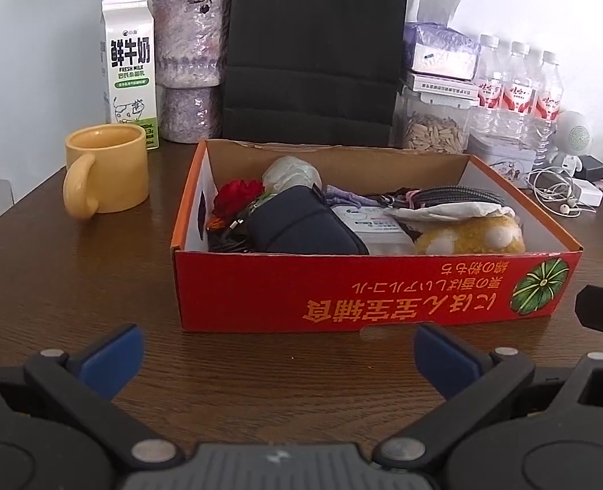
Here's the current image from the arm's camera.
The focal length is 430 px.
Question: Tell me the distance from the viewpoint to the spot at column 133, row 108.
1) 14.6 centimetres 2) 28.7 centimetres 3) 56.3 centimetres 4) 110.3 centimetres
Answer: 3

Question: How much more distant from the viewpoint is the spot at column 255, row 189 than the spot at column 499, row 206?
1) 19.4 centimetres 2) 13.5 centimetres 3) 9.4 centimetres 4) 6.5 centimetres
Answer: 3

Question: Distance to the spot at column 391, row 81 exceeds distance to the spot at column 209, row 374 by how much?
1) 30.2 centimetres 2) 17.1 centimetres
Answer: 1

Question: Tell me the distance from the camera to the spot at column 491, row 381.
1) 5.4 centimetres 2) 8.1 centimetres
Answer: 2

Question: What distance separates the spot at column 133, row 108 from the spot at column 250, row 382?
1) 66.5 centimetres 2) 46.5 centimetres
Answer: 2

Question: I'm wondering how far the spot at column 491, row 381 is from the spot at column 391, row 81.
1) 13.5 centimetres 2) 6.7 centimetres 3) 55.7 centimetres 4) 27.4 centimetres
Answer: 3

